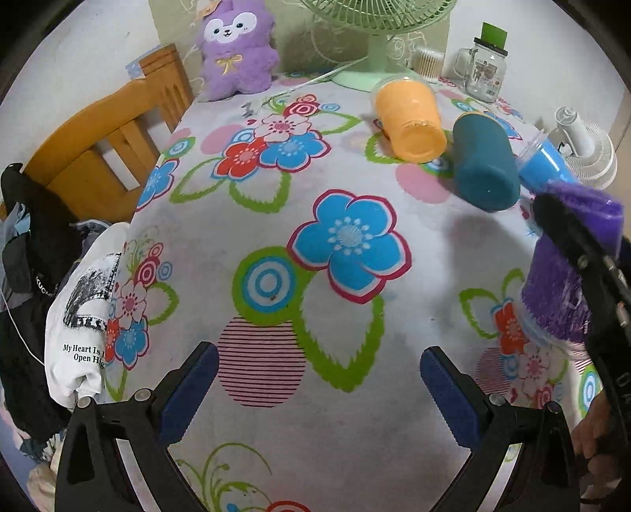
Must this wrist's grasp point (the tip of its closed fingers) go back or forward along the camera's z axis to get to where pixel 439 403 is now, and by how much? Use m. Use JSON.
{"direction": "back", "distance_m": 0.046}

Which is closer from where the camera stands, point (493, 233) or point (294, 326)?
point (294, 326)

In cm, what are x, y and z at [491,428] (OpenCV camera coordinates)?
(5.4, 4.8, 5.0)

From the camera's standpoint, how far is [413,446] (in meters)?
0.109

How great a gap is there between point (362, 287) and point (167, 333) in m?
0.142

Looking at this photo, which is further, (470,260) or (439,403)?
(470,260)

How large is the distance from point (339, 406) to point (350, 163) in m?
0.200

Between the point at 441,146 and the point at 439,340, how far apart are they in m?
0.172

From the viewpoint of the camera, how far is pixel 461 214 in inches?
7.02

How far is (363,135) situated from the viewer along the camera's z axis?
0.762 feet

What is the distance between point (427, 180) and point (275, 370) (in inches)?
7.93

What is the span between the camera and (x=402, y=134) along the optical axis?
0.177 meters

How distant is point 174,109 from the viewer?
0.341 metres

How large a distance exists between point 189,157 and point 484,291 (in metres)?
0.332

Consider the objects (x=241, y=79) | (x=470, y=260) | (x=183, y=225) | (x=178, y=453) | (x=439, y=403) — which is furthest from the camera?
(x=241, y=79)

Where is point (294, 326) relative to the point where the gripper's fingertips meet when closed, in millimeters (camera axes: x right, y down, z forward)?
(-14, -3, 16)

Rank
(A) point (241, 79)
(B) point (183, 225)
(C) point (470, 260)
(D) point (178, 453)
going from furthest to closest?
(A) point (241, 79) → (B) point (183, 225) → (C) point (470, 260) → (D) point (178, 453)

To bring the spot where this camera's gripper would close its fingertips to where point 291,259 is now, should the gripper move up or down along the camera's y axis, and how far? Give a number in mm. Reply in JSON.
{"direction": "up", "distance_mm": 45}

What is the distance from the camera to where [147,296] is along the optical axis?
0.528 ft

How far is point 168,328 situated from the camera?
0.149 m

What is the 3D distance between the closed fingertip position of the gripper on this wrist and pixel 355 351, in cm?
2.6

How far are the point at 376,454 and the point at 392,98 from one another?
28.5 cm

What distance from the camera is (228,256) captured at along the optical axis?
0.172 m

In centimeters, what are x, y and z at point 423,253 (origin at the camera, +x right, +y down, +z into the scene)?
(7.7, -1.5, 16.4)

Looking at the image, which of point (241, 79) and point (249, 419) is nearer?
point (249, 419)

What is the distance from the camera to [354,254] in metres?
0.167

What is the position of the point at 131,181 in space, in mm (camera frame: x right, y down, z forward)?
(-512, -255, 484)
